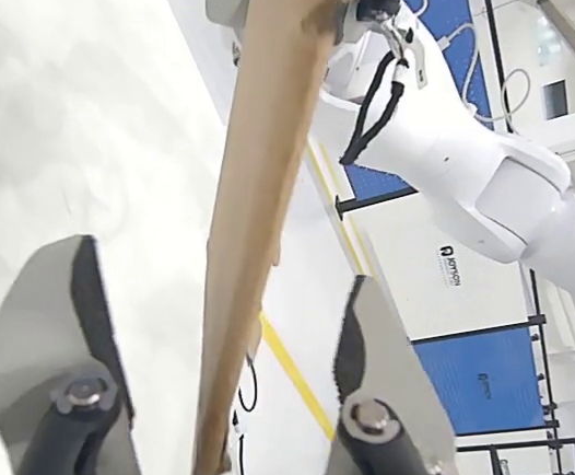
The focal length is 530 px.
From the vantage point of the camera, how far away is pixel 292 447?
6.976ft

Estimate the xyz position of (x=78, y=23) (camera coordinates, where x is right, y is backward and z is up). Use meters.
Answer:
(-0.178, -0.446, 0.182)

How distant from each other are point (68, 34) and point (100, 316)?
0.399m

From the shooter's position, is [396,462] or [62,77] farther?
[62,77]

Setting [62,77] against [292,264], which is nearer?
[62,77]

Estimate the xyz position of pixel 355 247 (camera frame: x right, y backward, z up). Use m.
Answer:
(0.492, -3.895, -0.081)

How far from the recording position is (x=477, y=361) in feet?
12.691

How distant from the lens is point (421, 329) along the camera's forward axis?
3.999m

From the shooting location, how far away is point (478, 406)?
3.975 meters

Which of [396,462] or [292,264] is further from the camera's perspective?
[292,264]

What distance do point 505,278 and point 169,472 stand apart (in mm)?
3679

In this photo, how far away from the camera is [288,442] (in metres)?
2.100

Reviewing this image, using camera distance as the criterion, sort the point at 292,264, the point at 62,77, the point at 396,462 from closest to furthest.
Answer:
the point at 396,462 < the point at 62,77 < the point at 292,264

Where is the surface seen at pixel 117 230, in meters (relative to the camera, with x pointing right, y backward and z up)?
(-0.143, -0.433, 0.006)

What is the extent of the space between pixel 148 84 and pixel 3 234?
0.273m

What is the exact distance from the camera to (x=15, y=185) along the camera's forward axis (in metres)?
0.335

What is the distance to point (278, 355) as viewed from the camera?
2238mm

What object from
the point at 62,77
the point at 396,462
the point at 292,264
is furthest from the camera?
the point at 292,264

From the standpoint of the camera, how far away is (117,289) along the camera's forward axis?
1.359 feet

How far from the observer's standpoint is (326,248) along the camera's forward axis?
130.04 inches

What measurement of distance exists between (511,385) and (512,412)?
0.753 feet

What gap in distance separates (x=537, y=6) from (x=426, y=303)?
4.101 metres

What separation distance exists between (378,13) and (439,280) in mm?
3797
